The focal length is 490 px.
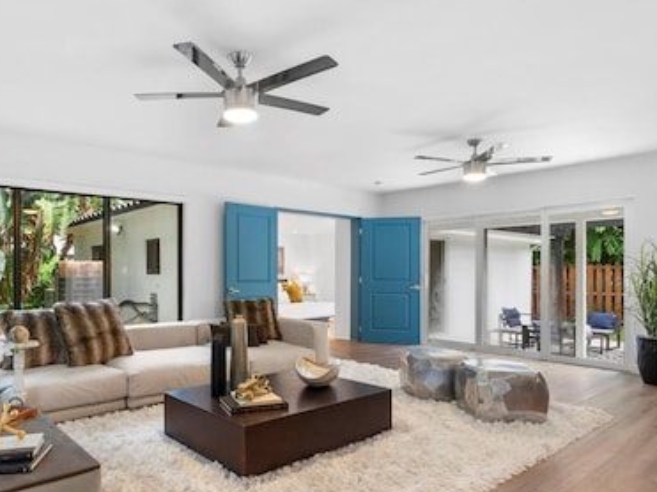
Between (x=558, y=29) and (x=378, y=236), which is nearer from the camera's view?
(x=558, y=29)

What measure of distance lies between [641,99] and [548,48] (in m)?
1.48

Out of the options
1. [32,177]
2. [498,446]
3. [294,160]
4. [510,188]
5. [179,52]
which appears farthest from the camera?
[510,188]

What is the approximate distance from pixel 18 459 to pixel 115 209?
3.98 m

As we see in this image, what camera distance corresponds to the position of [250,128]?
462 centimetres

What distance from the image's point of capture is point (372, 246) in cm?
795

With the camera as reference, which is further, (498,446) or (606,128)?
(606,128)

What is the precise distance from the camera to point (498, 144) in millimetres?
5249

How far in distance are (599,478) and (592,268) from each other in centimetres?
418

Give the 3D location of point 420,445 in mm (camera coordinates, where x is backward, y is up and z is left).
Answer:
(-3158, -1261, -560)

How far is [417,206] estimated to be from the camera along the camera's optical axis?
807cm

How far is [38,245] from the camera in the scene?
4.65 meters

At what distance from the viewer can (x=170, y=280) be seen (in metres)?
5.72

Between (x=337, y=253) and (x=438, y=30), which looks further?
(x=337, y=253)

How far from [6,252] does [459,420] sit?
14.2ft

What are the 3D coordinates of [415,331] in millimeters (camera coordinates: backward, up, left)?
(-7643, -1313, -1256)

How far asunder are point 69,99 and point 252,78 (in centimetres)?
151

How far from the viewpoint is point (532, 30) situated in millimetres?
2968

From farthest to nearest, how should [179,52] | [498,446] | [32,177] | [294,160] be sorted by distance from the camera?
[294,160] > [32,177] > [498,446] > [179,52]

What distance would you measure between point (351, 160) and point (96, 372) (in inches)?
148

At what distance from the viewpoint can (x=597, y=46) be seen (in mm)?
3218

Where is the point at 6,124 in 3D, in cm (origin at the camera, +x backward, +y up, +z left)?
(-410, 109, 289)

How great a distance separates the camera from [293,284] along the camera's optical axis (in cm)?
1081
